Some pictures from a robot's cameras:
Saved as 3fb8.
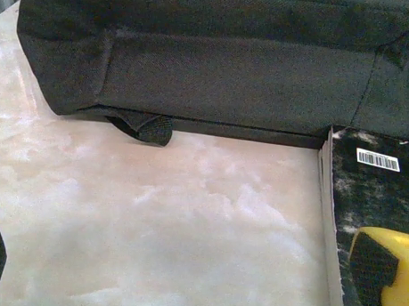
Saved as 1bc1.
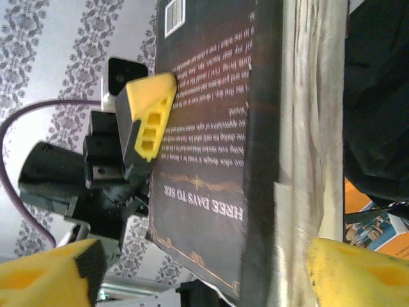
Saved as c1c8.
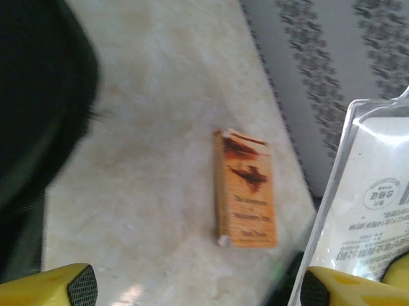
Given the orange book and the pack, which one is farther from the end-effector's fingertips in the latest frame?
orange book

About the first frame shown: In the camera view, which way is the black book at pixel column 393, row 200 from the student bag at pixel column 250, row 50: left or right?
right

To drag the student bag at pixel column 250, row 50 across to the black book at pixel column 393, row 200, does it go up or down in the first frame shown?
down

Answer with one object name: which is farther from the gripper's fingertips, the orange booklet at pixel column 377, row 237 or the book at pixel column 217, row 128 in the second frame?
orange booklet

